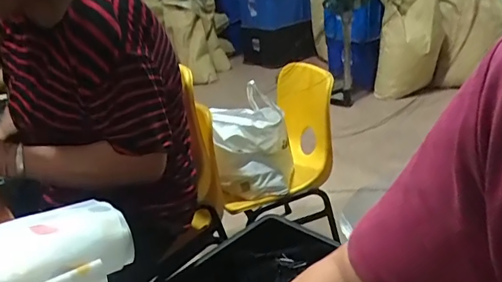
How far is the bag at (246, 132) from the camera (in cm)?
123.2
